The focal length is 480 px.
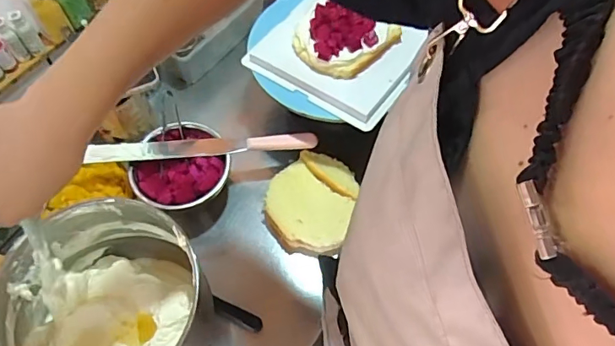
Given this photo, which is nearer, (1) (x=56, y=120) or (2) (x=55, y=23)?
(1) (x=56, y=120)

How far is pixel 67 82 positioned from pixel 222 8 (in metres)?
0.13

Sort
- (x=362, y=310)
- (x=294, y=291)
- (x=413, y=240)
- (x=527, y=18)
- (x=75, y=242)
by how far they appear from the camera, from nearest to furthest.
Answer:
(x=527, y=18) < (x=413, y=240) < (x=362, y=310) < (x=75, y=242) < (x=294, y=291)

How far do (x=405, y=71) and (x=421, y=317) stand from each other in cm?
52.1

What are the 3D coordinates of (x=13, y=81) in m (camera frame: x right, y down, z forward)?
(-0.470, -0.146, 0.746)

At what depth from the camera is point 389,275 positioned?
30.0cm

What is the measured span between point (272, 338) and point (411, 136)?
0.52 metres

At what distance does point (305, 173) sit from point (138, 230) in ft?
0.91

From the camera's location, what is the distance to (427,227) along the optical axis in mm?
255

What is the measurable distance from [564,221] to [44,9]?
800 millimetres

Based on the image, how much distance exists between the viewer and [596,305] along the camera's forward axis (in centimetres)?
18.1

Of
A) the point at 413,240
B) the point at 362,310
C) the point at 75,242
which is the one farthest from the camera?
the point at 75,242

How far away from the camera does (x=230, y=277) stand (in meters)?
0.71

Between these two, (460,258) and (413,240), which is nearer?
(460,258)

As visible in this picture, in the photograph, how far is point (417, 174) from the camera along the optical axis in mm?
264

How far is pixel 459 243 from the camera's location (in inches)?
9.16

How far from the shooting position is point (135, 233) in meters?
0.62

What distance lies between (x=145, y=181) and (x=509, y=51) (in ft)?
1.93

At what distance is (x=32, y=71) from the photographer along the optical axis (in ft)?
2.51

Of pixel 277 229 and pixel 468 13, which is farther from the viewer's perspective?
pixel 277 229

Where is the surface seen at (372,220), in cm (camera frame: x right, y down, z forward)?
(4.2, 3.2, 31.7)

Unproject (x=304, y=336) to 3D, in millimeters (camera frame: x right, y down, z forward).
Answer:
(-5, 248, 713)

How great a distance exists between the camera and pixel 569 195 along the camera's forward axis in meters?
0.20
